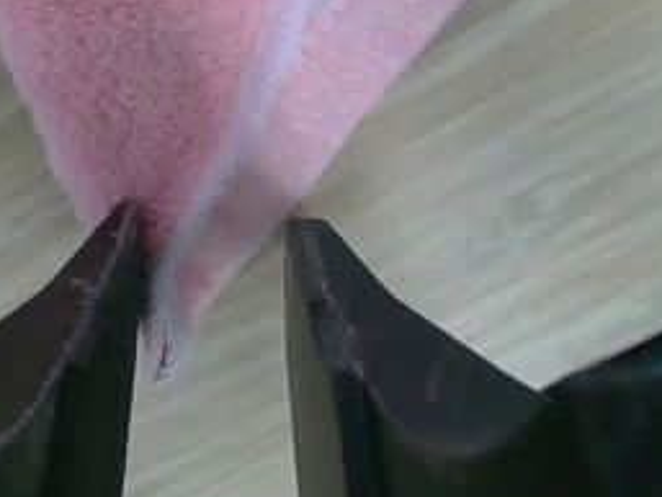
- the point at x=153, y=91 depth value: 14 cm
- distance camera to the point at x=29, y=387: 8 cm
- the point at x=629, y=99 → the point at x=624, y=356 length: 4 cm
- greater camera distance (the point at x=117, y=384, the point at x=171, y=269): the point at x=171, y=269
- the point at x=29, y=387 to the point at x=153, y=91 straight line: 6 cm
